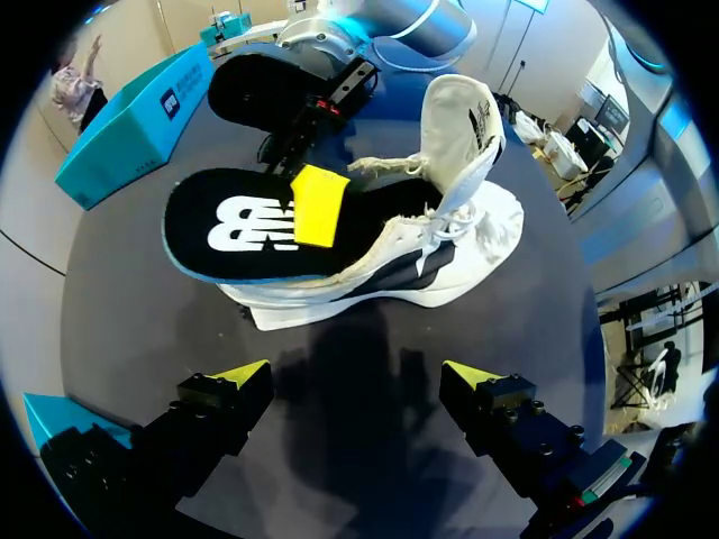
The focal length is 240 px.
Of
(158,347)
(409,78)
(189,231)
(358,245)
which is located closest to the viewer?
(189,231)

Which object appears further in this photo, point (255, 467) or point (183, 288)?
point (183, 288)

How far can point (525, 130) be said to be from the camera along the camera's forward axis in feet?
4.640

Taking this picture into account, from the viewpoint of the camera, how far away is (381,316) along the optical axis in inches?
8.22

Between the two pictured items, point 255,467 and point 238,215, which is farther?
point 255,467

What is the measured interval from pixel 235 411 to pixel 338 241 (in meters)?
0.097

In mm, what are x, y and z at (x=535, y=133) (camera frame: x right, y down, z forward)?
(1587, -1269, 1382)

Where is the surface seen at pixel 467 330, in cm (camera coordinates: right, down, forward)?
(10.6, 5.3, 20.7)

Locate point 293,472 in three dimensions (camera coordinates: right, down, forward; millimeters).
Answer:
(-59, 181, 156)

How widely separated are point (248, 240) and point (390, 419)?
0.590ft

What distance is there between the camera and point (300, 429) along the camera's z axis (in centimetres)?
17.2

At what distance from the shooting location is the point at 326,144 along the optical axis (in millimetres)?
125

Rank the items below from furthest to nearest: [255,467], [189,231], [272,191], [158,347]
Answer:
[158,347]
[255,467]
[272,191]
[189,231]

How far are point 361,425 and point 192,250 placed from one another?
18.4cm

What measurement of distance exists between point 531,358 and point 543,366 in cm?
2.3

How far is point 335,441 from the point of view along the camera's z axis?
6.69 inches

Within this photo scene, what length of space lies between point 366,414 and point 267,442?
3.78 inches

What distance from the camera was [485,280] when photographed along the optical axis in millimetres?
224

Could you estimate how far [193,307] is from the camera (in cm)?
20.2

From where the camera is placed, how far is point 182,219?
0.082 m

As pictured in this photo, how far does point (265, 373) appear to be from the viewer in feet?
0.301

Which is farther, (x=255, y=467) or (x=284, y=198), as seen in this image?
(x=255, y=467)

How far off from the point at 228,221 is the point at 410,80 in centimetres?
49.9
